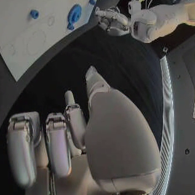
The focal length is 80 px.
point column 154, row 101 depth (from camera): 1233 mm
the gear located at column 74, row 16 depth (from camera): 227 mm
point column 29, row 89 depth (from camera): 248 mm
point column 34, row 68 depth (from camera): 243 mm
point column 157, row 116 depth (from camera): 1167 mm
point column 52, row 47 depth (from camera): 283 mm
